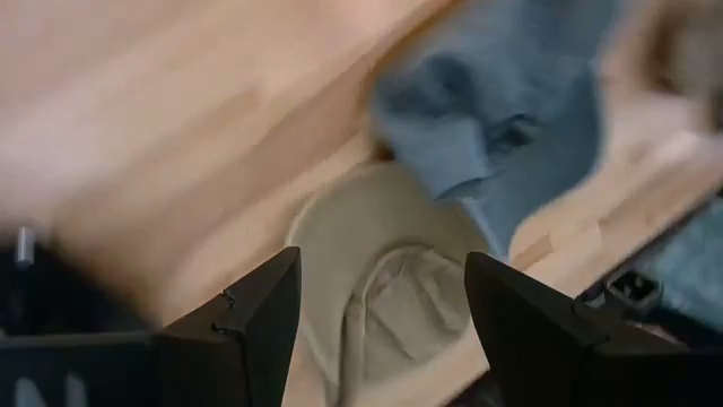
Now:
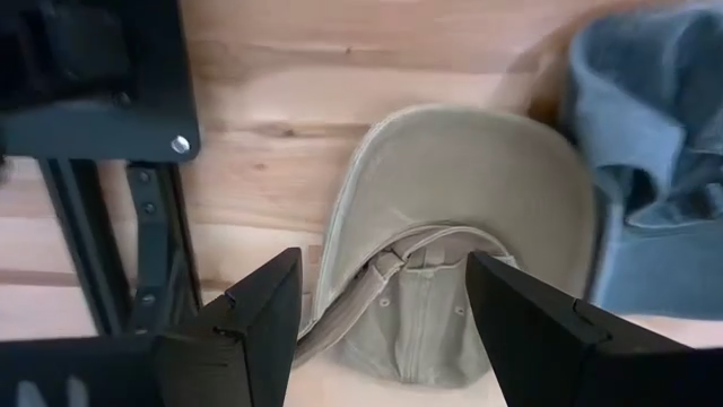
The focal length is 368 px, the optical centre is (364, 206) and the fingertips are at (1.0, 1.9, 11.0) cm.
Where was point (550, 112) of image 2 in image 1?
[387, 148]
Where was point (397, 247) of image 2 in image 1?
[355, 297]
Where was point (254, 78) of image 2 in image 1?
[185, 262]
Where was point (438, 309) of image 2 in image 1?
[410, 304]
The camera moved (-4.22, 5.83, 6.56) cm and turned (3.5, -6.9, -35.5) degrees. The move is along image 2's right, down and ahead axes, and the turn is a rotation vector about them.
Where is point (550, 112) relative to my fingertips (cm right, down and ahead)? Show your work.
In image 1: (387, 148)
Lens distortion: small
Without the rotation = (387, 148) rotated by (-3.5, 6.9, 35.5) degrees = (452, 206)
Disparity in x = 452 − 550 = -98 px
Pixels from centre = 452 − 364 = 88 px
Depth = (focal length × move right − pixels from centre × move ahead) / disparity = (368 × (-4.22) − 88 × 6.56) / (-98) = (-1552.96 − 577.28) / (-98) = -2130.24 / (-98) = 21.7 cm
Right of the camera = (x − centre x) × depth / focal length = (550 − 364) × 21.7 / 368 = 11.0 cm
Down from the camera = (y − centre y) × depth / focal length = (112 − 206) × 21.7 / 368 = -5.5 cm
From the fingertips = (right, down, depth) − fingertips = (11.0, -5.5, 21.7) − (1.0, 1.9, 11.0) = (10.0, -7.4, 10.7) cm
Would the fingertips close on that exact spot? no
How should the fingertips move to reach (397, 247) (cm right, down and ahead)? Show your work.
In image 1: (355, 297)
Lens distortion: small
Without the rotation = (355, 297) rotated by (-3.5, 6.9, 35.5) degrees = (338, 310)
Disparity in y = 310 − 247 = 63 px
Pixels from centre = 310 − 206 = 104 px
Depth = (focal length × move down − pixels from centre × move ahead) / disparity = (368 × 5.83 − 104 × 6.56) / 63 = (2145.44 − 682.24) / 63 = 1463.2 / 63 = 23.2 cm
Right of the camera = (x − centre x) × depth / focal length = (397 − 364) × 23.2 / 368 = 2.1 cm
Down from the camera = (y − centre y) × depth / focal length = (247 − 206) × 23.2 / 368 = 2.6 cm
From the fingertips = (right, down, depth) − fingertips = (2.1, 2.6, 23.2) − (1.0, 1.9, 11.0) = (1.1, 0.7, 12.2) cm
Would the fingertips close on that exact spot? no
